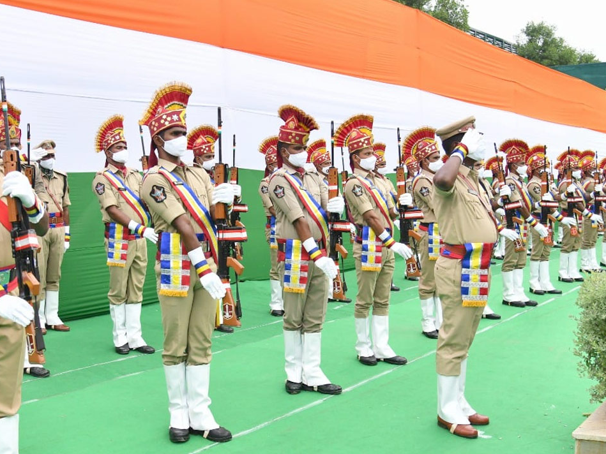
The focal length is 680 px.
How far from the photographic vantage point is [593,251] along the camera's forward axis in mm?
13080

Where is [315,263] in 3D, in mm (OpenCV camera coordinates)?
(96, 290, 5344)

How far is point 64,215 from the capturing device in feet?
26.0

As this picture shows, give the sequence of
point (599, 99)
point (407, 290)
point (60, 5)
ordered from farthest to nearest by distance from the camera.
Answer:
point (599, 99) > point (407, 290) > point (60, 5)

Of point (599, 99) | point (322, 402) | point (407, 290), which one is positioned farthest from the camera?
point (599, 99)

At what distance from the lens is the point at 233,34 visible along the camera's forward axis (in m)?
10.3

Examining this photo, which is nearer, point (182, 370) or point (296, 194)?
point (182, 370)

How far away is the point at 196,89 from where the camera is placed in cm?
970

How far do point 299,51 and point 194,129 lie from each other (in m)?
3.45

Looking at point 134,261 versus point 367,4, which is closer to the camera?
point 134,261

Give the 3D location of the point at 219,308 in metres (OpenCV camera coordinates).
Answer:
(-0.72, 0.70, 5.81)

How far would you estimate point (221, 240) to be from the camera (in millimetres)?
4972

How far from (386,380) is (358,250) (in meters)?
1.30

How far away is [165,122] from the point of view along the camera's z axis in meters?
4.56

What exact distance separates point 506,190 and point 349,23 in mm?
5382

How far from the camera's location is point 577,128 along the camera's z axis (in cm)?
2170

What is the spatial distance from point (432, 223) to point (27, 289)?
4.72 metres

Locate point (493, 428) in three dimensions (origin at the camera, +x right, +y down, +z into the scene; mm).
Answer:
(1348, 1428, 4773)

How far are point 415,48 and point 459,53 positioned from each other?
2.02 m

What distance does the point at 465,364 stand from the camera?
483cm

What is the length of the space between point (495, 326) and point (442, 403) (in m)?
3.67

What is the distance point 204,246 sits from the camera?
4.65 m

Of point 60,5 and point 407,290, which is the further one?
point 407,290
